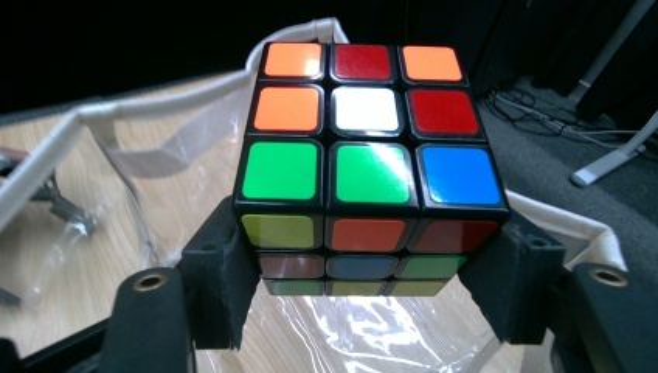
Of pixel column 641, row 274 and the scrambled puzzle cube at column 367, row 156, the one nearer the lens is the scrambled puzzle cube at column 367, row 156.
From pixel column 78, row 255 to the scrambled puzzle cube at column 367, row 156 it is 14.3 in.
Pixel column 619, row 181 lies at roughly 56.5 in from the camera.
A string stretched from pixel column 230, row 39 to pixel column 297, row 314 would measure 39.5 in.
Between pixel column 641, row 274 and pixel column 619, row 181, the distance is 18.5 in.
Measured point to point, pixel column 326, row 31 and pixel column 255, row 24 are 38.8 in apart.
